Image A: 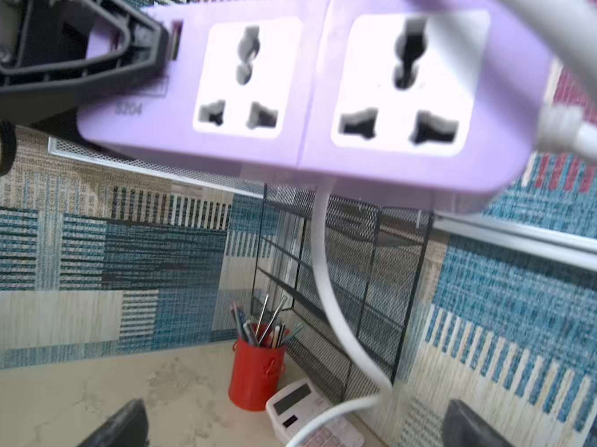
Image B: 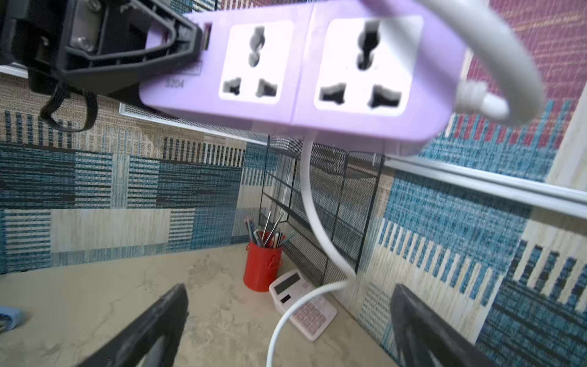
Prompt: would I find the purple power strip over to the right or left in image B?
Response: right

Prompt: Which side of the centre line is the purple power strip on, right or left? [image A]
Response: right

